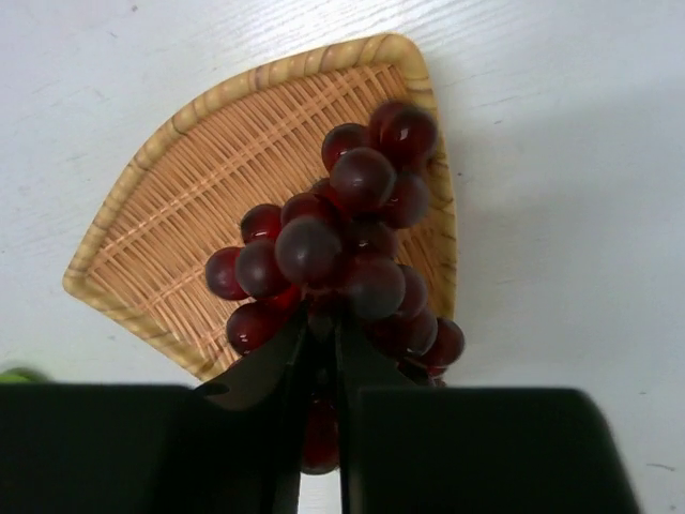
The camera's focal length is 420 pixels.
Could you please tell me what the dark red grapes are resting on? The bunch is resting partly on a woven tray.
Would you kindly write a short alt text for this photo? A dark gripper reaches over a bunch of shiny dark red grapes on a woven tray, seen from above.
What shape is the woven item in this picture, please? It is shaped like a fan or a rounded wedge.
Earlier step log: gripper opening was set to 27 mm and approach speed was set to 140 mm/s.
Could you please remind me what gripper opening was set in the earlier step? 27 mm
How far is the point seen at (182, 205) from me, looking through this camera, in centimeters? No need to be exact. Somewhere near 23 centimetres.
